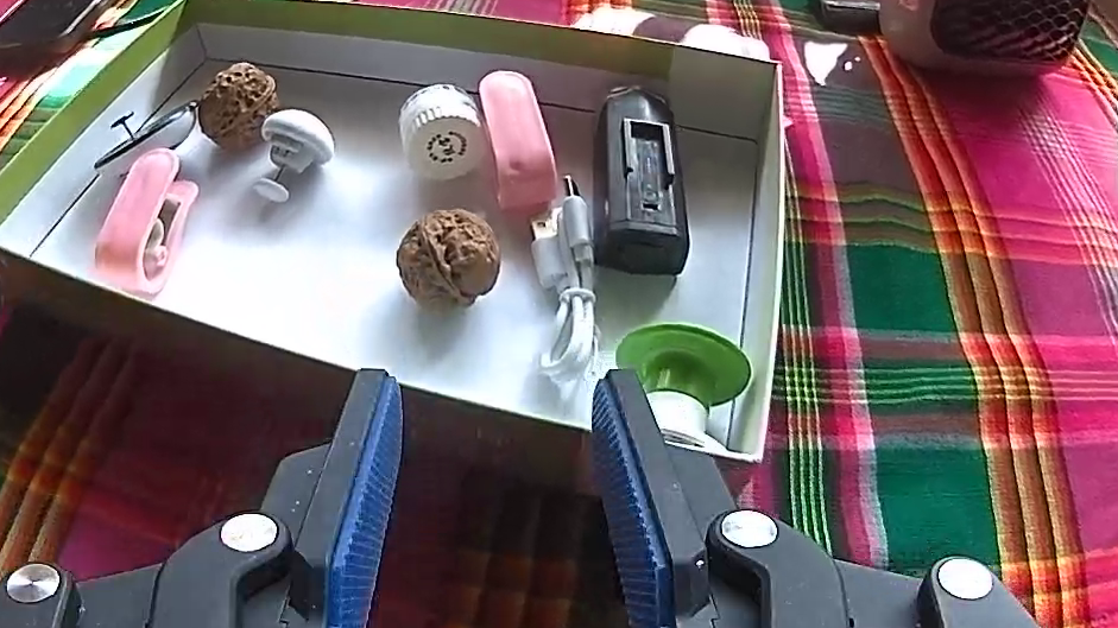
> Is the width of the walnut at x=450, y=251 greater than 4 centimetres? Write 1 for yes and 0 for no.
0
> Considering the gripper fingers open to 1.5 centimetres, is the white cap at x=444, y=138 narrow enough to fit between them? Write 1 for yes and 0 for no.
0
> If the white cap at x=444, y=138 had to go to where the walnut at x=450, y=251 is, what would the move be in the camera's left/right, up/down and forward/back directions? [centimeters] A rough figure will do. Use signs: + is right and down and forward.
0, 3, -4
